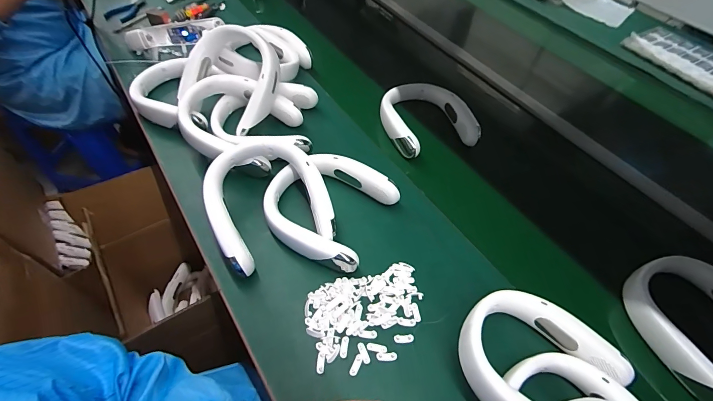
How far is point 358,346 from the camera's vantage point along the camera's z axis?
19.05 inches

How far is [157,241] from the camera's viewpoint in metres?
0.997

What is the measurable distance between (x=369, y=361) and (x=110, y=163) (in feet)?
4.312

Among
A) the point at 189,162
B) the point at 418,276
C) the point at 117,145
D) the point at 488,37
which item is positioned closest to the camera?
the point at 418,276

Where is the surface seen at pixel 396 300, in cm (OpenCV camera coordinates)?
(6.2, 15.7, 52.9)

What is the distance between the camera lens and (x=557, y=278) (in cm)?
62.4

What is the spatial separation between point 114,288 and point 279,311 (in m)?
0.711

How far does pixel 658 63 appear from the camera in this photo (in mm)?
1076

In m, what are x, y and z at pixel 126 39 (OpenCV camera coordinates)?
(-0.520, -0.364, 0.766)

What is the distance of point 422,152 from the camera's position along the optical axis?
2.434ft

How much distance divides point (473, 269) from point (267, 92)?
0.506m

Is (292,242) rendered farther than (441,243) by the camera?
No

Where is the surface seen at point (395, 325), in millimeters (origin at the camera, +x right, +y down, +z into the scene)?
(59, 188, 509)

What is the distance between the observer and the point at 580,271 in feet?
2.022

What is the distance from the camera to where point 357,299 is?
1.713 feet

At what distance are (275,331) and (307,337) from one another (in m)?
0.046

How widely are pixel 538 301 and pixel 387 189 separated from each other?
29.9cm

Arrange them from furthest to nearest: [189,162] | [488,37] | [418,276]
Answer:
[488,37]
[189,162]
[418,276]

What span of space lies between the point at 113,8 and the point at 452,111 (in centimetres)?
91.3

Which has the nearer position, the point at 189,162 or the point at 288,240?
the point at 288,240

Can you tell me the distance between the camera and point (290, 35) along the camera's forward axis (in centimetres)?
85.5

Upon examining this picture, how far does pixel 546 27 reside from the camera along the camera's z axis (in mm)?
1360

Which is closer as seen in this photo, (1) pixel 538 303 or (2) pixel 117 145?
(1) pixel 538 303
